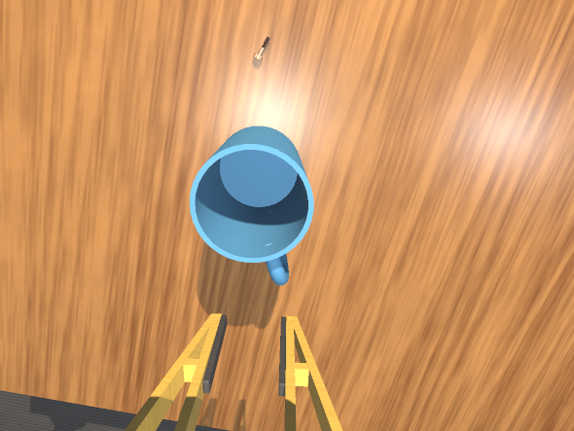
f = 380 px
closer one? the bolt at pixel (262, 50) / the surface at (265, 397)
the bolt at pixel (262, 50)
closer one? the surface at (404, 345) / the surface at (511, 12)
the surface at (511, 12)
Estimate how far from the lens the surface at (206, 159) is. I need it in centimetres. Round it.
30 centimeters
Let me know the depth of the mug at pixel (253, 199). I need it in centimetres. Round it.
31 centimeters
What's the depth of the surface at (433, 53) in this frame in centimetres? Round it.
28 centimeters
